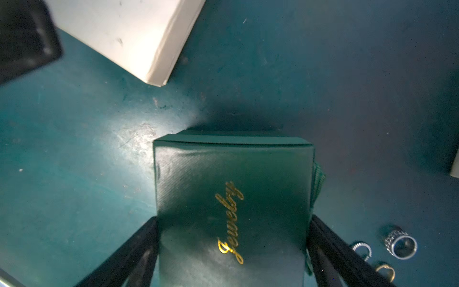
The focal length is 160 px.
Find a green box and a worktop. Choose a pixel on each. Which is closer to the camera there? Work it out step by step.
Green box: at (223, 161), depth: about 8.5 cm
Worktop: at (74, 161), depth: about 14.2 cm
Compare the depths: 8.5 < 14.2
Closer: green box
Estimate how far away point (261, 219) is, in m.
0.089
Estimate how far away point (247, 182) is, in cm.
8.7
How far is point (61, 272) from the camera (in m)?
0.156
